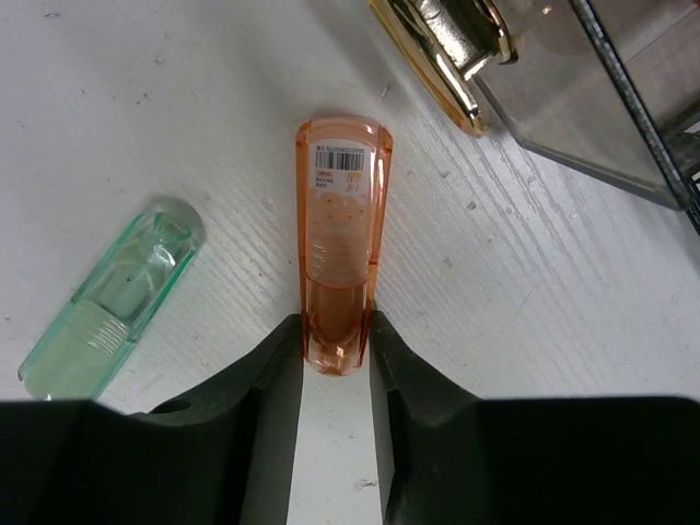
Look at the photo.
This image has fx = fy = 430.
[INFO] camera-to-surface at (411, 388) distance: 8.1 cm
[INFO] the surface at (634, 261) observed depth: 14.3 cm
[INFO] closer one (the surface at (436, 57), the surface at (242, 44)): the surface at (436, 57)
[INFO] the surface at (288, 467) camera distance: 11.0 cm
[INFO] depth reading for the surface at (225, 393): 8.1 cm
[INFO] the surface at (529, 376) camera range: 16.1 cm
